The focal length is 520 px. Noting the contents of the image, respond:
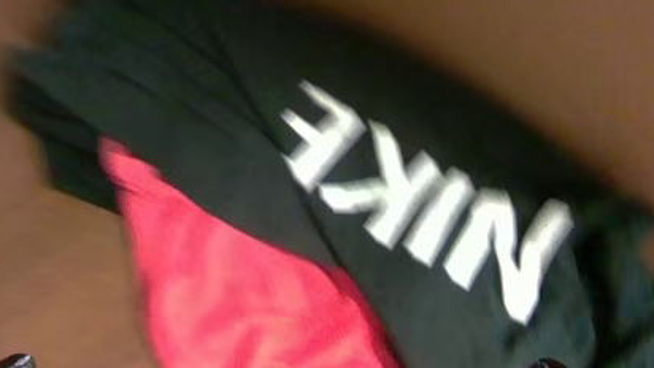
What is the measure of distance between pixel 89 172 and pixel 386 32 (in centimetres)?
28.2

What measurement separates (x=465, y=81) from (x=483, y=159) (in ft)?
0.251

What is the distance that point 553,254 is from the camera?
0.363 metres

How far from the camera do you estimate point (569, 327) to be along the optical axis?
1.154 feet

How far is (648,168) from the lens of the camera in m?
0.392

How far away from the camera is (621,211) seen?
14.65 inches

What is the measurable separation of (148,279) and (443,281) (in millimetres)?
198

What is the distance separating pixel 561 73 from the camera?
1.278ft

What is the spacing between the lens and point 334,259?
0.364 m

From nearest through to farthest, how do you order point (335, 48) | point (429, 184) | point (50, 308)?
1. point (50, 308)
2. point (429, 184)
3. point (335, 48)

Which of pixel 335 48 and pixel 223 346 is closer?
pixel 223 346

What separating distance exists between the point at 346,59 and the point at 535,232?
0.651 feet

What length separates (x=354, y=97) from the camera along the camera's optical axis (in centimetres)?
41.8

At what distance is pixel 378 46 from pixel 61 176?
10.99 inches

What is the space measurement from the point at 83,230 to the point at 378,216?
8.30 inches

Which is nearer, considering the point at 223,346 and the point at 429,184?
the point at 223,346

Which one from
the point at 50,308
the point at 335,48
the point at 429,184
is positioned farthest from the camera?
the point at 335,48

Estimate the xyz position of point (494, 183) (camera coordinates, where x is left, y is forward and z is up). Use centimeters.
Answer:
(-12.4, 39.7, 0.0)

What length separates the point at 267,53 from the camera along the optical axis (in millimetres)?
418

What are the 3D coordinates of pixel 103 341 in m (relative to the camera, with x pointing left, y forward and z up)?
(0.145, 0.320, -0.103)

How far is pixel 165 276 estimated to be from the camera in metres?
0.335

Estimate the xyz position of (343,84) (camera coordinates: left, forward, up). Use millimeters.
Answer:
(-12, 422, 80)

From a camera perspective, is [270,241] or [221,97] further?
[221,97]
